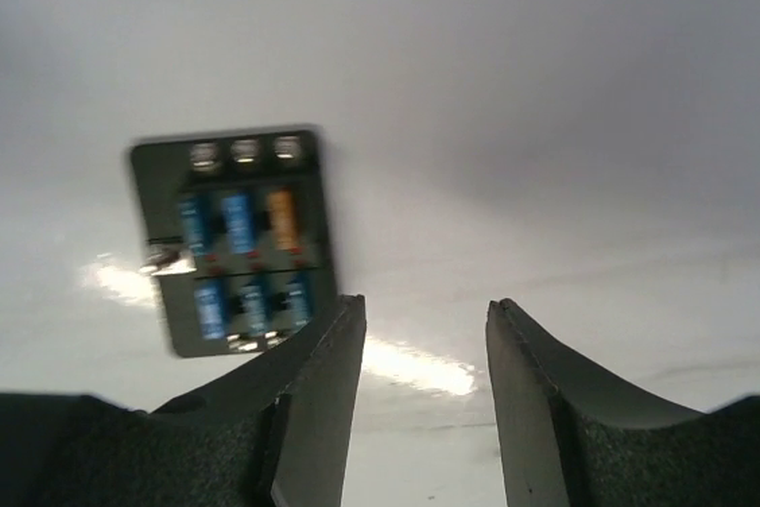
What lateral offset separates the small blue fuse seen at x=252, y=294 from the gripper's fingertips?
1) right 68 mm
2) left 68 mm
2
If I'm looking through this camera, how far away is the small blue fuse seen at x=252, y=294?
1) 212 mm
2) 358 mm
1
